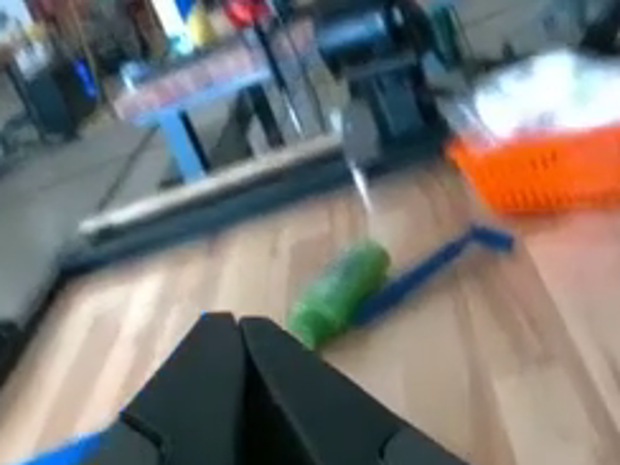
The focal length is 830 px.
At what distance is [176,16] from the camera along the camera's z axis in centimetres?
196.8

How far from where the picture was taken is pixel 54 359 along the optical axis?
0.68 metres

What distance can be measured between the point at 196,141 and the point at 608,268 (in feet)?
4.72

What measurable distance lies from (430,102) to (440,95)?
11 mm

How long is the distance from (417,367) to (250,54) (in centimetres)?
146.1

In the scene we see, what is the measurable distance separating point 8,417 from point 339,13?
1.410 feet

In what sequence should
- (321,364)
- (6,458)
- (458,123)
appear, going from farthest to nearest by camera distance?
(458,123) → (6,458) → (321,364)

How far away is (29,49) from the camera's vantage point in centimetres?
474.0

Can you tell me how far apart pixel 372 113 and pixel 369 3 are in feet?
0.37

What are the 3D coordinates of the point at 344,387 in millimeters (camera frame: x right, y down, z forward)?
(3, 15, 84)

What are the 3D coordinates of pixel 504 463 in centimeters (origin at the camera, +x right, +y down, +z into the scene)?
(8.6, 10.5, 39.5)

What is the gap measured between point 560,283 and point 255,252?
0.29 meters

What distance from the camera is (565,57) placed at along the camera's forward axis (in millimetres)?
605

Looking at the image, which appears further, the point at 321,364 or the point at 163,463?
the point at 321,364

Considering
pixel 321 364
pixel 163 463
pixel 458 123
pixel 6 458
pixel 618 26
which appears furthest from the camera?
pixel 618 26

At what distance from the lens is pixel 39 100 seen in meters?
4.81

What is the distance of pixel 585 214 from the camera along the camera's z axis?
580 mm

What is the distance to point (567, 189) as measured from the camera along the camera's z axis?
1.903 ft

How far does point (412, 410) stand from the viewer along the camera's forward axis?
45.3 cm

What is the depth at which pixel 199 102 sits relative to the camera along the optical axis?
73.37 inches

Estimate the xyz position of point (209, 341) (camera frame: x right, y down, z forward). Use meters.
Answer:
(-0.012, 0.013, 0.094)

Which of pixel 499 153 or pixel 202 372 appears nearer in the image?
pixel 202 372
